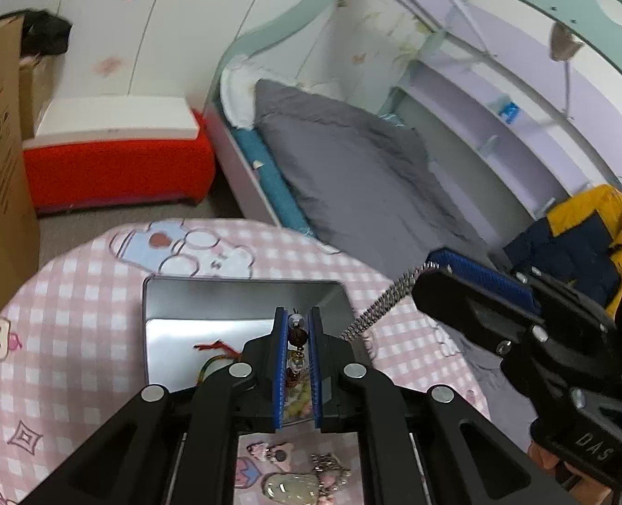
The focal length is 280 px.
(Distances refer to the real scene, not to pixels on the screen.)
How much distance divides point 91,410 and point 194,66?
126.3cm

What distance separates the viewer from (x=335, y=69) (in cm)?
128.8

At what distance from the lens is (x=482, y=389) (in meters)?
0.620

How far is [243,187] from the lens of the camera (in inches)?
36.43

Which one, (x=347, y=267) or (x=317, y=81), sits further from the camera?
(x=317, y=81)

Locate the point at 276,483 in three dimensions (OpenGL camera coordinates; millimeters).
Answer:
(-22, -166, -152)

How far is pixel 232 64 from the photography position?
3.238ft

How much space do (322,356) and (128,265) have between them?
193mm

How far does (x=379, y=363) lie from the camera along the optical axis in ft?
0.875

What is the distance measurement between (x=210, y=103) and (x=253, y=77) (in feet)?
0.755

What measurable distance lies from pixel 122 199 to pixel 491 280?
115.5cm

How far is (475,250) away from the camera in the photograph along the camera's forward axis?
106.2cm

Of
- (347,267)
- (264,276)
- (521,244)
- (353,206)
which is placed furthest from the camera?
(521,244)

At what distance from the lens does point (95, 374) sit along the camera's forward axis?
0.139m

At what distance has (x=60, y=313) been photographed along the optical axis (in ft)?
0.480

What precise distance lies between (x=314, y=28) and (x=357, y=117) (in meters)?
0.499

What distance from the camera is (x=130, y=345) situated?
0.167 meters

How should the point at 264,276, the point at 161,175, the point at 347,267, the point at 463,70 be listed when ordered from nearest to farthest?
the point at 264,276 → the point at 347,267 → the point at 161,175 → the point at 463,70

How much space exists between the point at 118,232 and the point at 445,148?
1.710m

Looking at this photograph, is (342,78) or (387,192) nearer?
(387,192)

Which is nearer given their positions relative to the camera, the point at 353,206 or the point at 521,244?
the point at 353,206

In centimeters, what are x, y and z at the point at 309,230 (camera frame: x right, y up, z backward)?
(-0.4, 6.1, -78.6)

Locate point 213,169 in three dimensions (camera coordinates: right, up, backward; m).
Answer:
(-0.391, 0.336, -1.065)
